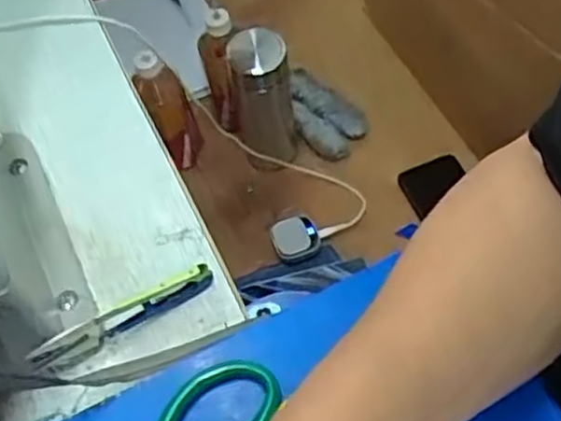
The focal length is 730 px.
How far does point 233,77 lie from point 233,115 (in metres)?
0.074

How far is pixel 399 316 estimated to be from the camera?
30.2cm

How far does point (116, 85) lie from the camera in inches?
23.19

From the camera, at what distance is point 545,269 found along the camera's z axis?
333 mm

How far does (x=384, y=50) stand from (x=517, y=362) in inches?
31.62

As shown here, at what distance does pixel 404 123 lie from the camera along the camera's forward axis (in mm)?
1027

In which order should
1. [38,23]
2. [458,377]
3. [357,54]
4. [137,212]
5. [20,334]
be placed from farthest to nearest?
[357,54], [38,23], [137,212], [20,334], [458,377]

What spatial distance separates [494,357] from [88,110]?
376 millimetres

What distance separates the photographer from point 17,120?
0.563 meters

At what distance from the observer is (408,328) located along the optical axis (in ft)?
0.989

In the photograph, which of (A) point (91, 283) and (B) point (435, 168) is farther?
(B) point (435, 168)

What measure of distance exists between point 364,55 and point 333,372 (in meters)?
0.831

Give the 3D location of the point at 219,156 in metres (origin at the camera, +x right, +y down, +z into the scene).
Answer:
(-0.083, -0.074, 1.013)

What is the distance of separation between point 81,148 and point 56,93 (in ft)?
0.206

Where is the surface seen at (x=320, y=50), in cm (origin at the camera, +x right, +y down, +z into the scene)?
(5.8, -22.8, 105.5)

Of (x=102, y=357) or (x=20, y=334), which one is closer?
(x=20, y=334)

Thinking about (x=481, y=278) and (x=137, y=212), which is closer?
(x=481, y=278)

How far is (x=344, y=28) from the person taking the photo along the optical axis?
41.98 inches

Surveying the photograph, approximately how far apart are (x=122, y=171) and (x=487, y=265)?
29.8 centimetres

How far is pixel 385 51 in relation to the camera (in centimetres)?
106.9

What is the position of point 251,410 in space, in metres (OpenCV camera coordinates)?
(-0.016, 0.112, 0.405)

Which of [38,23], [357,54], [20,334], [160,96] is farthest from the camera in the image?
[357,54]

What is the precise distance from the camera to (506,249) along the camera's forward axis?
1.071 ft
